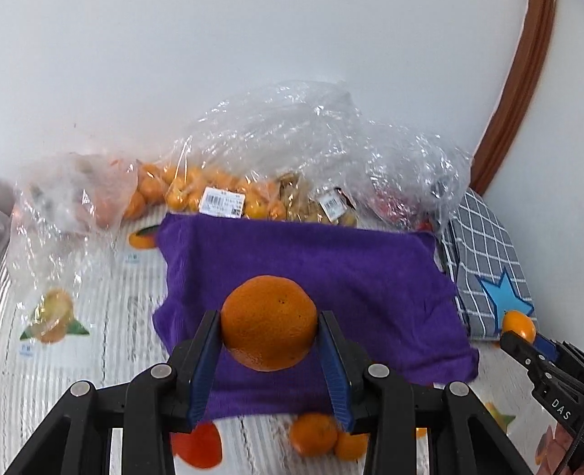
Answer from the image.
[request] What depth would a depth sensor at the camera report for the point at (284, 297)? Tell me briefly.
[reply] 11.1 cm, roughly.
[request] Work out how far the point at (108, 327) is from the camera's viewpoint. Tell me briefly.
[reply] About 22.4 cm.
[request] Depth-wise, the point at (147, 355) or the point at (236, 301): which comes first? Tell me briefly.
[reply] Going with the point at (236, 301).
